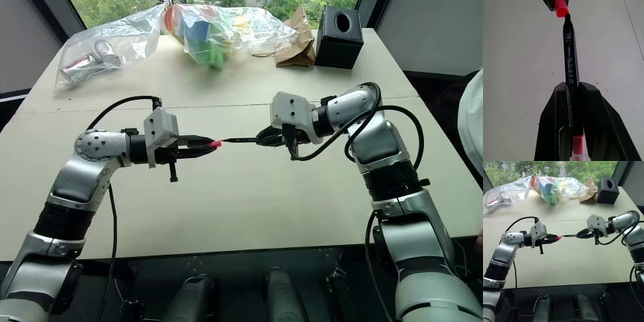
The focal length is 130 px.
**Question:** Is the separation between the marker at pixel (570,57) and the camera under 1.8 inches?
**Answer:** no

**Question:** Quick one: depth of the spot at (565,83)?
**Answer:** It's about 3.7 inches away.

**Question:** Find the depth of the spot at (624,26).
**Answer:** 12.9 inches, roughly.

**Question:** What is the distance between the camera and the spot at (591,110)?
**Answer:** Looks like 2.6 inches.

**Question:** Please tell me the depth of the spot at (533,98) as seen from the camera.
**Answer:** The camera is 7.6 inches from the spot at (533,98).

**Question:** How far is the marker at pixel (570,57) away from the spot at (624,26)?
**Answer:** Somewhere around 11.3 inches.

